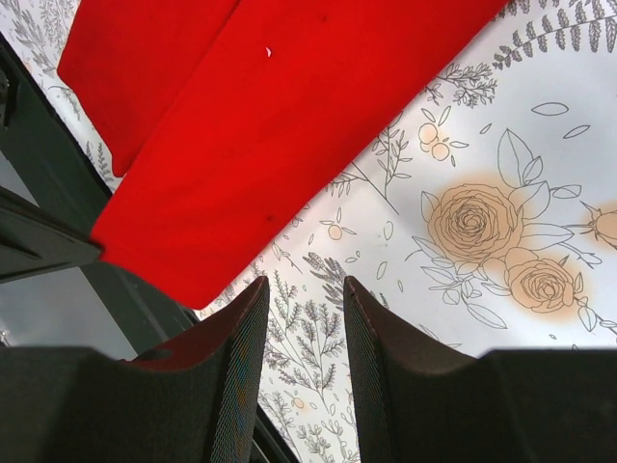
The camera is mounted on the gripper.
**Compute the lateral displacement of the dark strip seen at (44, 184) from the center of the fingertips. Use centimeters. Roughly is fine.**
Probably 29 cm left.

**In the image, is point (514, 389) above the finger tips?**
No.

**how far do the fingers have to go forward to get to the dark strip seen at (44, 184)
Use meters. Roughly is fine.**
Still 0.23 m.

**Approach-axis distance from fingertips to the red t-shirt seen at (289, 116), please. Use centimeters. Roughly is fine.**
Something like 10 cm.

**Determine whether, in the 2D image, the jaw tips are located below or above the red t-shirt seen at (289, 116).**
The jaw tips appear below the red t-shirt seen at (289, 116) in the 2D image.

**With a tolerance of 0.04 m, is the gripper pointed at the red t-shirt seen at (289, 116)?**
Yes.

